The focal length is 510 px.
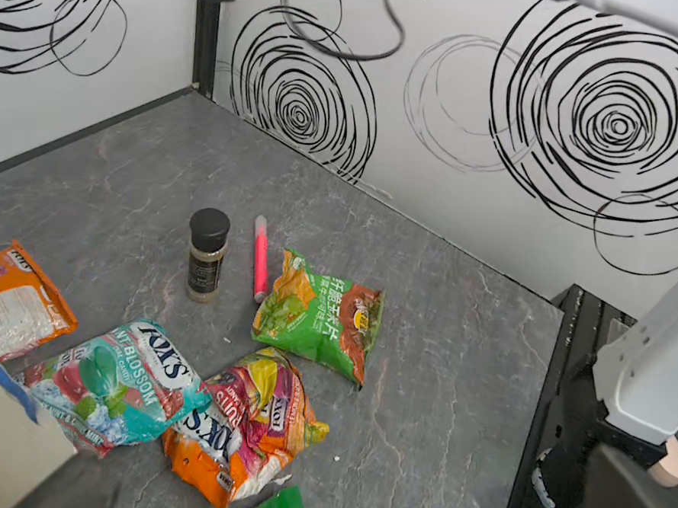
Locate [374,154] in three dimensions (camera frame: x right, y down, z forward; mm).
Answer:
(60, -159, 842)

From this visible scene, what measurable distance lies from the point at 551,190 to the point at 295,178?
379mm

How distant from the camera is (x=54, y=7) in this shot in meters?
0.655

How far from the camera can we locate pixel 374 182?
0.871 meters

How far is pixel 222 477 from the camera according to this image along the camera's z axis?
450 mm

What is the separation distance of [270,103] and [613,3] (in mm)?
734

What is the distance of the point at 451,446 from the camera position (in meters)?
0.553

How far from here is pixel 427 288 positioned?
69.6 centimetres

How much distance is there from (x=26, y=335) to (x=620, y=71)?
701mm

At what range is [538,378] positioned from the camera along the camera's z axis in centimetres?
63.8

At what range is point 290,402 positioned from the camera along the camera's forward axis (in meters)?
0.485

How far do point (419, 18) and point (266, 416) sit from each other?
0.523 meters

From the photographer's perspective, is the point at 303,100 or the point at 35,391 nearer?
the point at 35,391

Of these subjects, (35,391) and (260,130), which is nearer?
(35,391)

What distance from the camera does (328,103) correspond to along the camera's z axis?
84.4 centimetres

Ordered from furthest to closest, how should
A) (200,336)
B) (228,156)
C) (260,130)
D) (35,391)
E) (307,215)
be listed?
(260,130) > (228,156) > (307,215) > (200,336) > (35,391)

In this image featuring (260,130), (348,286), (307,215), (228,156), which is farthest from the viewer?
(260,130)

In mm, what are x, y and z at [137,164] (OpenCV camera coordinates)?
(-290, -125, 733)

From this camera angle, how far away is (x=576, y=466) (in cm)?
47.5

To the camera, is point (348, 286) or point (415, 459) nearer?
point (415, 459)

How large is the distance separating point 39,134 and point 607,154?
78.9 centimetres

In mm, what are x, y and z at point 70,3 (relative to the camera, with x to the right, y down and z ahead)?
(-367, -323, 668)

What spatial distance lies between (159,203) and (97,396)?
29.9 centimetres
